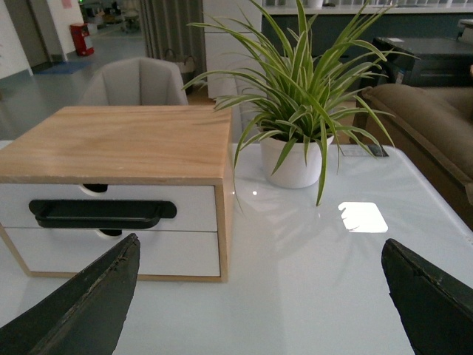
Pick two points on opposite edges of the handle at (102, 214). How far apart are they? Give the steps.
Physical span ~ 3.8 cm
Endpoints: (102, 200), (102, 228)
Apparent span = 228 - 200 = 28 px
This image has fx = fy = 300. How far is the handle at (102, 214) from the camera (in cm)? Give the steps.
Distance = focal length * physical span / apparent span = 300 * 3.8 / 28 = 40.7 cm
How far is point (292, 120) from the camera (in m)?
0.55
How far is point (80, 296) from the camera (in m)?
0.07
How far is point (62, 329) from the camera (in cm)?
6.1
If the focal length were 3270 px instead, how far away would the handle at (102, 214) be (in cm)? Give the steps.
Distance = focal length * physical span / apparent span = 3270 * 3.8 / 28 = 443.8 cm
